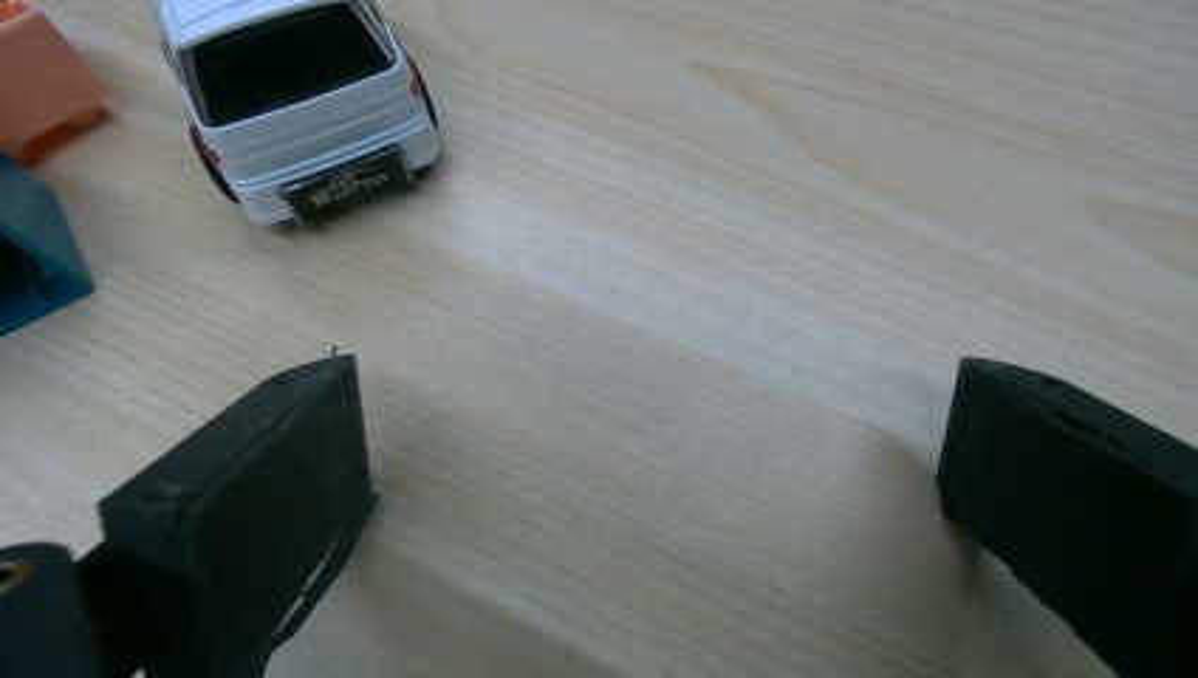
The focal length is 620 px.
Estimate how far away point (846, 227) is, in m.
0.121
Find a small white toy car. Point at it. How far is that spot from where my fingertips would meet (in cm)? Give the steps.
Where the fingertips would meet: pixel (646, 374), depth ≈ 11.2 cm
Small white toy car: pixel (300, 83), depth ≈ 10.2 cm
Ahead = object depth - fingertip depth = 10.2 - 11.2 = -1.0 cm
Right of the fingertips ≈ -5.9 cm
Down from the fingertips ≈ -4.9 cm
Total distance = √(ahead² + right² + down²) = √((-1.0)² + (-5.9)² + (-4.9)²) = 7.7 cm
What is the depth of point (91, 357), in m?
0.108
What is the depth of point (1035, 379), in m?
0.074
